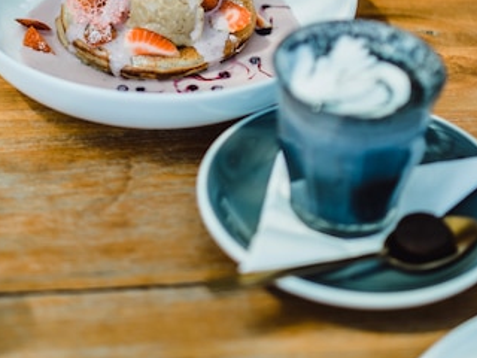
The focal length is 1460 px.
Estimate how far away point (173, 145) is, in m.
0.750
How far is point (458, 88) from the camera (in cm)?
78.9
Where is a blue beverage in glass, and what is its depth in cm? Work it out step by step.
Pixel: (354, 120)
Endpoints: (337, 234), (365, 20)
Size in the image = √((365 − 337)² + (234 − 20)²) = 216 px
True size ≈ 9.8 cm
Distance from the camera = focal length × true size ÷ size in the image = 1460 × 9.8 ÷ 216 = 66.2 cm
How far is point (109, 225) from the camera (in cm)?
69.7
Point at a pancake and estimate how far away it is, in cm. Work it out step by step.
Pixel: (152, 11)
Endpoints: (61, 5), (255, 15)
Size in the image = √((255 − 61)² + (15 − 5)²) = 194 px
True size ≈ 11.0 cm
Distance from the camera = focal length × true size ÷ size in the image = 1460 × 11.0 ÷ 194 = 82.8 cm
